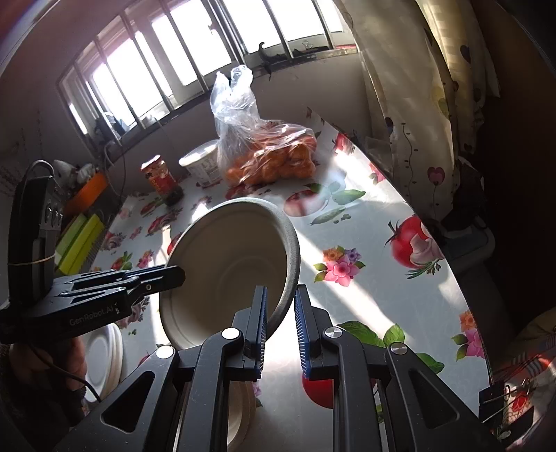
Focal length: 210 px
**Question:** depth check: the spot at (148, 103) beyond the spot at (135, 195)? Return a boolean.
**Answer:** False

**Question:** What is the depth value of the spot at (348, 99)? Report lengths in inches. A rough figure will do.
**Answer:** 22 inches

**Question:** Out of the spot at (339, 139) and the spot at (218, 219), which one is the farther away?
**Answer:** The spot at (339, 139)

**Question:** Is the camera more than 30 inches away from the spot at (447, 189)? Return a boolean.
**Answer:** False

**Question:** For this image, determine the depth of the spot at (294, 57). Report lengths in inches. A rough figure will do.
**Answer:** 19 inches

